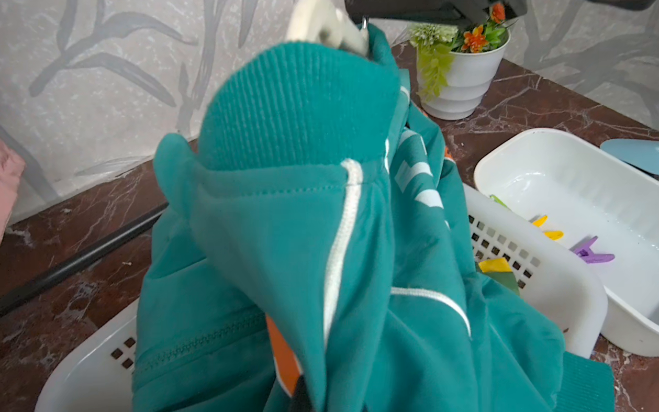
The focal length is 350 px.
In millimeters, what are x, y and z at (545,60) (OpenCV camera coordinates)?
(418, -263, 665)

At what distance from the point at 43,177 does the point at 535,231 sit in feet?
2.011

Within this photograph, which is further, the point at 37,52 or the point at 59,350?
the point at 37,52

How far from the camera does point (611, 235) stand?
0.411m

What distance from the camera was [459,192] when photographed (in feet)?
0.868

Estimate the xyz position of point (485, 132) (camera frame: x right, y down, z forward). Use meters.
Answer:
(0.243, -0.107, 0.541)

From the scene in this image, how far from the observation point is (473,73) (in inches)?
18.98

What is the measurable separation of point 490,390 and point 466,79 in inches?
16.32

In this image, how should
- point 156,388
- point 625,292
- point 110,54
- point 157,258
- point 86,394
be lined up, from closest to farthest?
1. point 156,388
2. point 157,258
3. point 86,394
4. point 625,292
5. point 110,54

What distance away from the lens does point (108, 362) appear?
0.268 metres

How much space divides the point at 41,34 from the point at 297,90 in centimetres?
49.7

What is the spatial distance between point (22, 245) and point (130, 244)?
141mm

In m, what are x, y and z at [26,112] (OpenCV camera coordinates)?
(-0.381, -0.111, 0.451)

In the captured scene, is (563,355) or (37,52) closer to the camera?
(563,355)

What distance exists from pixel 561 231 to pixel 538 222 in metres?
0.030

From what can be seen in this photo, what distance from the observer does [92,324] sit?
1.262ft

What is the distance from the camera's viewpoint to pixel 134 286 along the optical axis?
0.410 m

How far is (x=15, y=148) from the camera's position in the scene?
1.523 feet

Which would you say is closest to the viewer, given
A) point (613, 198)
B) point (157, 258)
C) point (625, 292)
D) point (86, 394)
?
point (157, 258)

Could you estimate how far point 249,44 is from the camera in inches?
22.67

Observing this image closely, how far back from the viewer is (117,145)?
1.765 ft

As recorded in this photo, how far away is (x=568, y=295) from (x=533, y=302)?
0.111ft

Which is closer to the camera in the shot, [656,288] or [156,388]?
[156,388]
